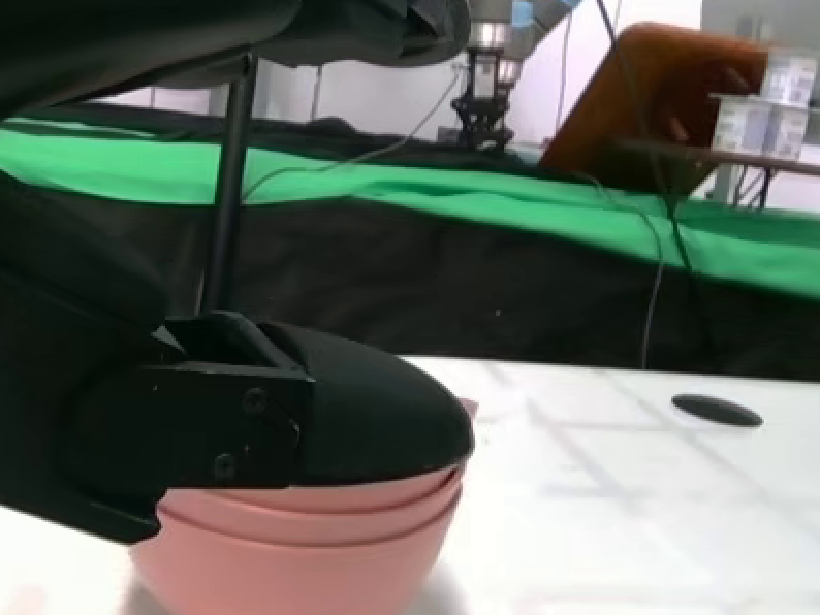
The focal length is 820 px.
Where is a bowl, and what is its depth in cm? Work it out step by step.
Position in the image: (275, 605)
Edge pixels: (151, 590), (421, 581)
Size in the image = sqrt((421 - 151)^2 + (590 - 581)^2) = 270 px
Real size ≈ 8.4 cm
Distance from the camera = focal length * real size / size in the image = 820 * 8.4 / 270 = 25.5 cm
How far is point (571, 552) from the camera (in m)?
0.354
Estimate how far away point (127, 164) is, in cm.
83.4
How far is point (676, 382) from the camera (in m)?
0.628
